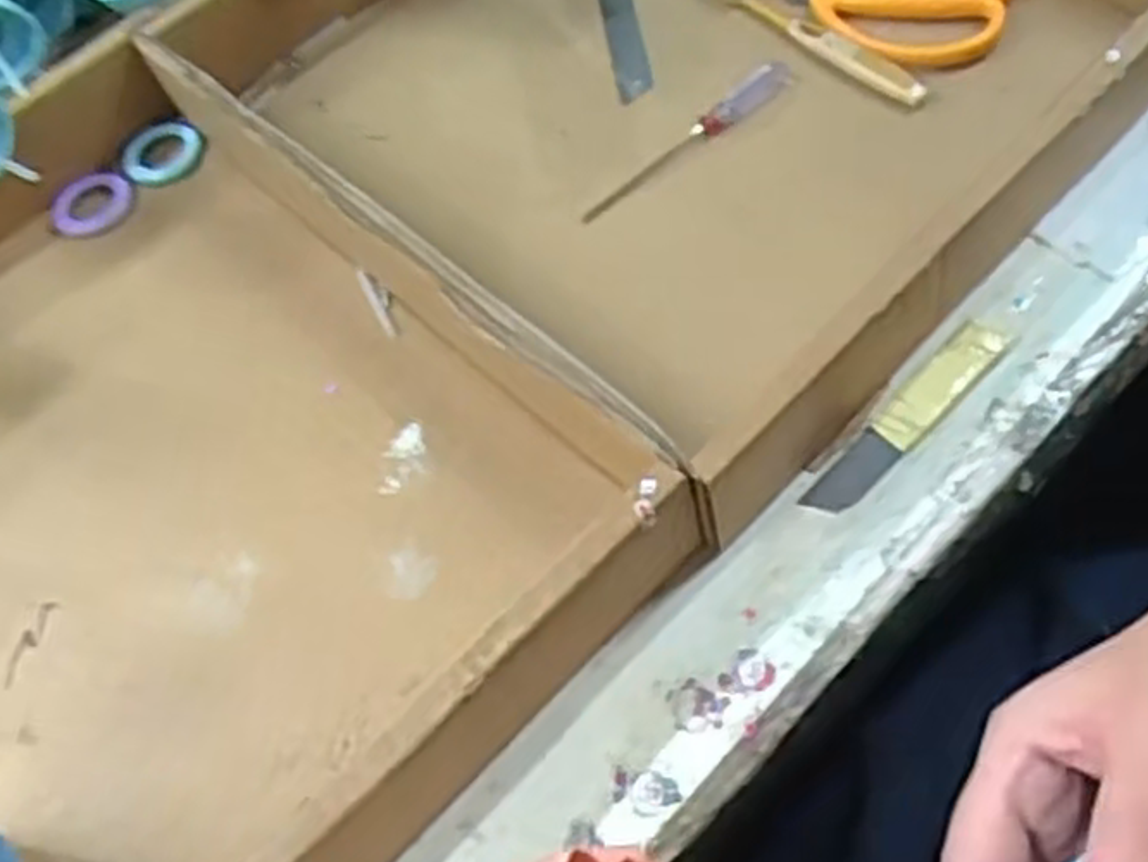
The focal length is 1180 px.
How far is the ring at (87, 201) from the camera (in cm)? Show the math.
Opposite edges: (51, 228), (132, 184)
Physical size across the view ≈ 4.4 cm
Size in the image = √((132 − 51)² + (228 − 184)²) = 92 px
Depth = focal length × physical size / size in the image = 1180 × 4.4 / 92 = 56.4 cm
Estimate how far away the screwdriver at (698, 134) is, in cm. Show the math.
Opposite edges: (585, 225), (785, 68)
Physical size across the view ≈ 11.7 cm
Size in the image = √((785 − 585)² + (225 − 68)²) = 254 px
Depth = focal length × physical size / size in the image = 1180 × 11.7 / 254 = 54.4 cm
